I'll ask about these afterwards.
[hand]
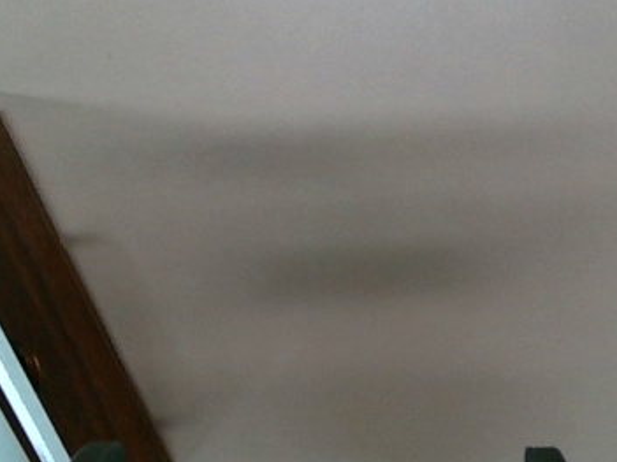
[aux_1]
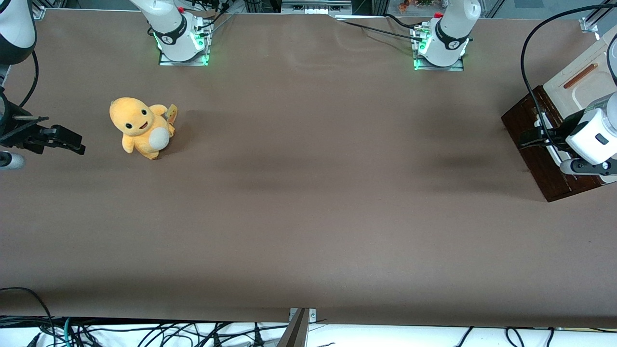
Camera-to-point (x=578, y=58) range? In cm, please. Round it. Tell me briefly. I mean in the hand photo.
Point (x=578, y=58) sits 46 centimeters from the camera.
